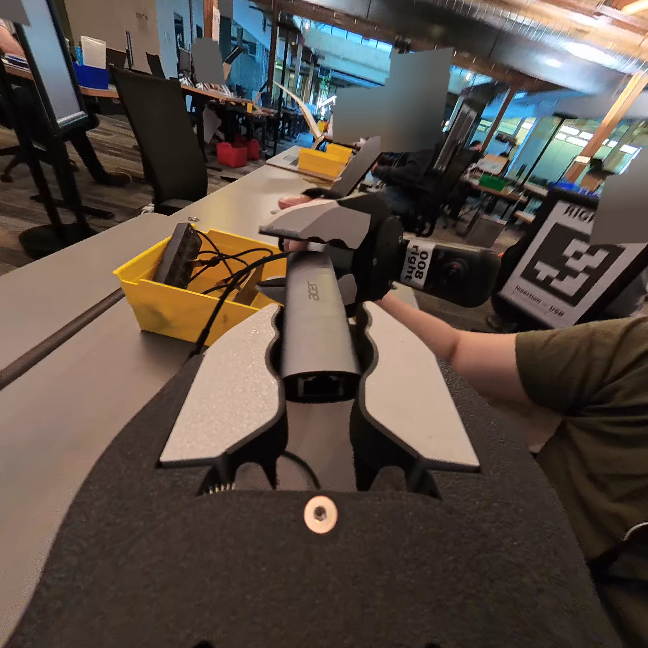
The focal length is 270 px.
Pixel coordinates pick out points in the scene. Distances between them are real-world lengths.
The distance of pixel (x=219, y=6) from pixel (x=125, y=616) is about 306.8 inches.
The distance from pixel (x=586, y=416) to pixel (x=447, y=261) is 11.3 inches.
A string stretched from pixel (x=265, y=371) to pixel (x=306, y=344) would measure 0.8 inches.
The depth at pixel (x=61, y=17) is 185.0 inches.
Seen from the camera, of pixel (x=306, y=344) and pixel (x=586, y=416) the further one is pixel (x=586, y=416).
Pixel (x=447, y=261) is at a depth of 8.5 inches.
